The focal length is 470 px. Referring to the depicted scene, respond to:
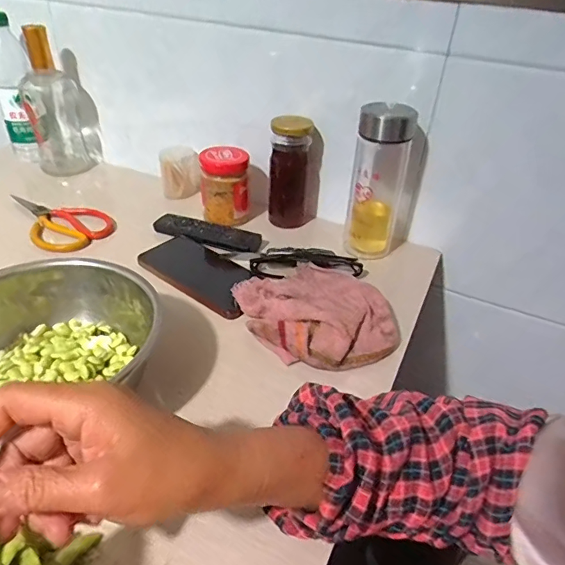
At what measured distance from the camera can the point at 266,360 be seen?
46.7 cm

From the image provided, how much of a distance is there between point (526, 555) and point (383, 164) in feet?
1.396

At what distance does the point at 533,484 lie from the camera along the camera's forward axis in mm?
305

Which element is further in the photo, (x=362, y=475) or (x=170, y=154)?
(x=170, y=154)

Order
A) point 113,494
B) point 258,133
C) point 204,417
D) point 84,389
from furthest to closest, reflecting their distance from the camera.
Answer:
point 258,133 → point 204,417 → point 84,389 → point 113,494

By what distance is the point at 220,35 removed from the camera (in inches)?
24.47

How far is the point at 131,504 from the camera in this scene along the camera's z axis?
0.726 feet

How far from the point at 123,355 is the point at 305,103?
0.412 metres

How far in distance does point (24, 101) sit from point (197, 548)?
2.344 feet

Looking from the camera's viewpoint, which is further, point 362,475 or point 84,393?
point 362,475

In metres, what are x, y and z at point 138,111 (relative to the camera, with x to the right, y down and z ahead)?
(-0.235, -0.279, 0.766)

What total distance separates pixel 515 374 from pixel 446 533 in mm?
464

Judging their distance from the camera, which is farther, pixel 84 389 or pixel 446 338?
pixel 446 338

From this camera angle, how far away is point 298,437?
295 mm

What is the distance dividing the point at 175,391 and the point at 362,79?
0.438 m

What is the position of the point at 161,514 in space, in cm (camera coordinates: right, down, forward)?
(-5.9, 11.2, 22.7)

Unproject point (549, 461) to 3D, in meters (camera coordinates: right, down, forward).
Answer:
(0.175, 0.117, 0.305)

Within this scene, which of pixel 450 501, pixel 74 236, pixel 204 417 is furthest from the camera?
pixel 74 236

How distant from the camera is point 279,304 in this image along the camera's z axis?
484mm

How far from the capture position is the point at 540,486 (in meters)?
0.302

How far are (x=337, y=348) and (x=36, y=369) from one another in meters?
0.269

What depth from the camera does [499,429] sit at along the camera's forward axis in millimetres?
343

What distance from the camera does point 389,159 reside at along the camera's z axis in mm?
570
